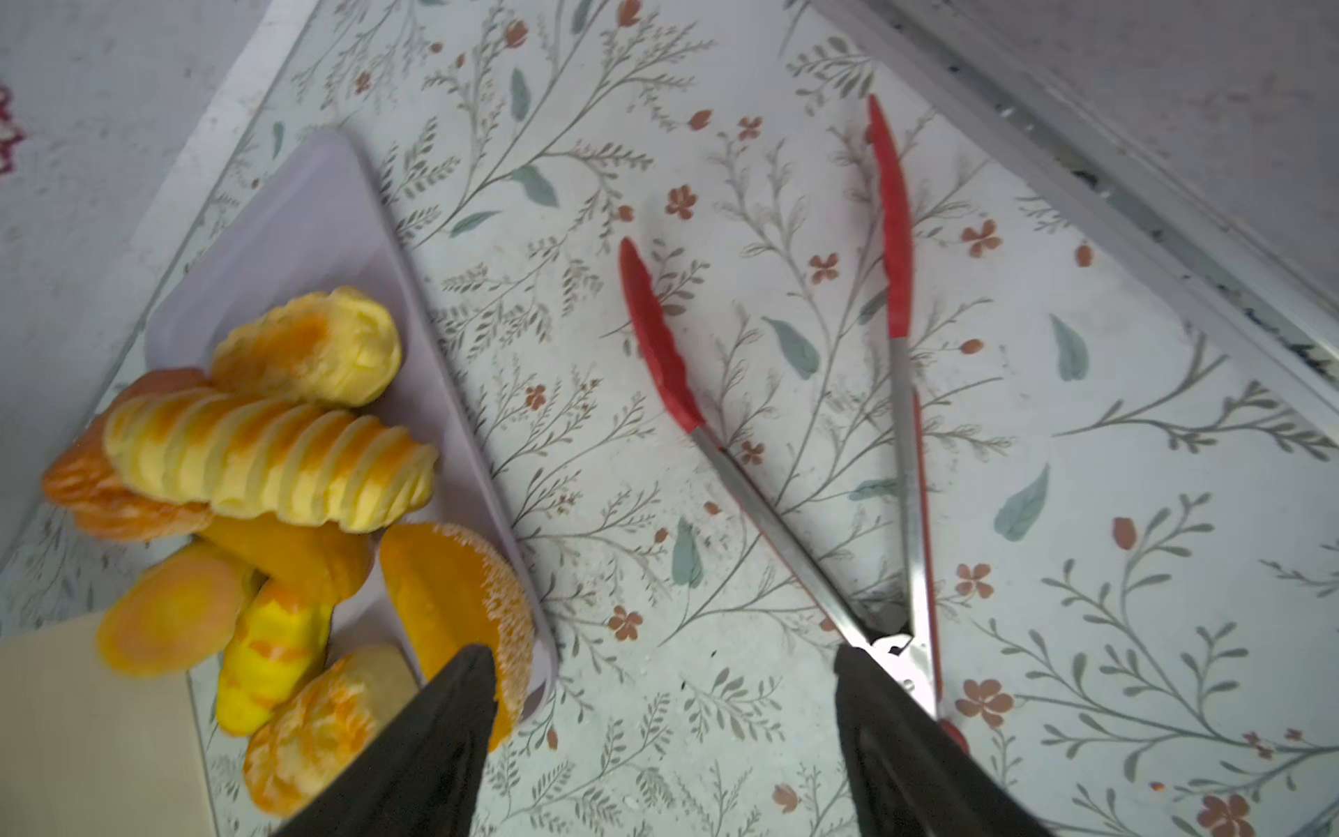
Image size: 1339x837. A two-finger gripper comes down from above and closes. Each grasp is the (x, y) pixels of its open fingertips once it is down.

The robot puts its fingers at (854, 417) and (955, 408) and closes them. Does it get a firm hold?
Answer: Yes

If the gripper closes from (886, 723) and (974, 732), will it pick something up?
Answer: No

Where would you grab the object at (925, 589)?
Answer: [[861, 406], [945, 399]]

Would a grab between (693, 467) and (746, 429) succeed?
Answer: Yes

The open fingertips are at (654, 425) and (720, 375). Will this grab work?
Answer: Yes

